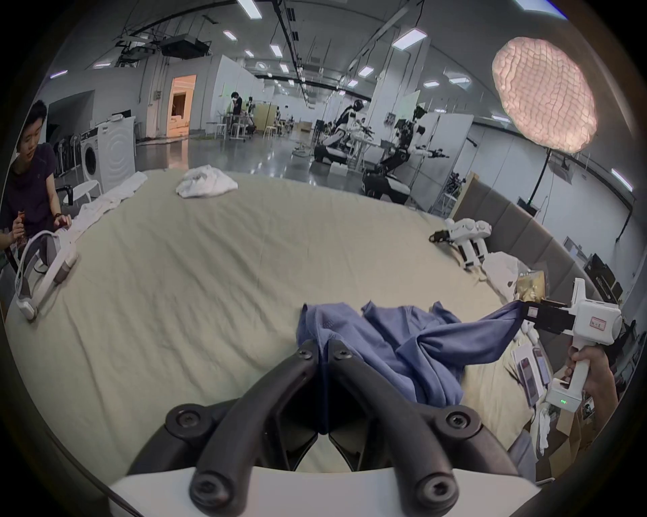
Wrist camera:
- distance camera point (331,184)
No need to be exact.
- about 270 centimeters
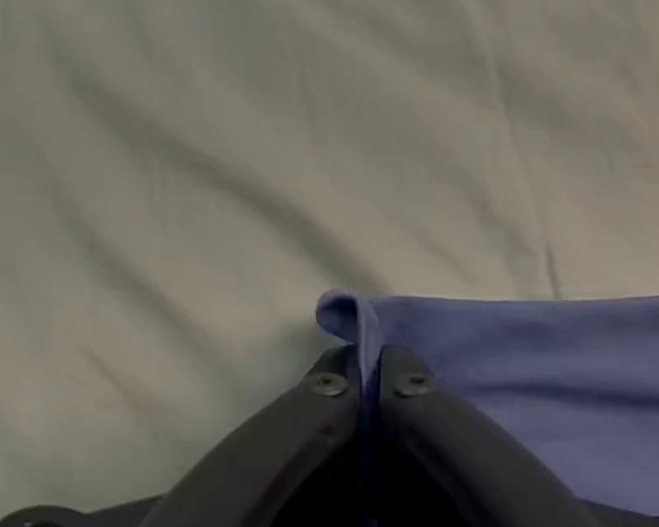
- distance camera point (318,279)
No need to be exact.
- about 15 centimeters
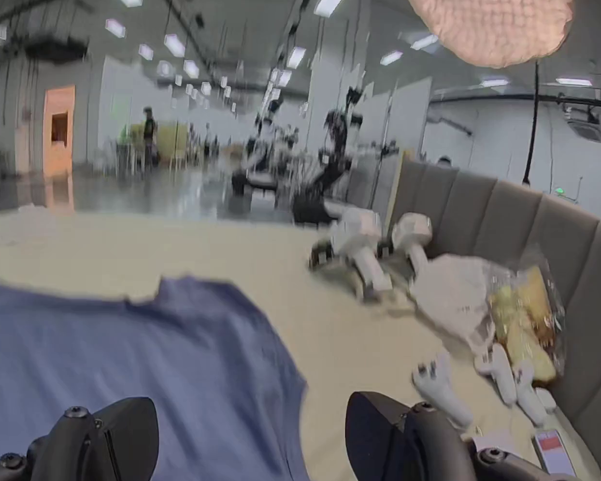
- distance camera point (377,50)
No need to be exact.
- about 616 centimeters
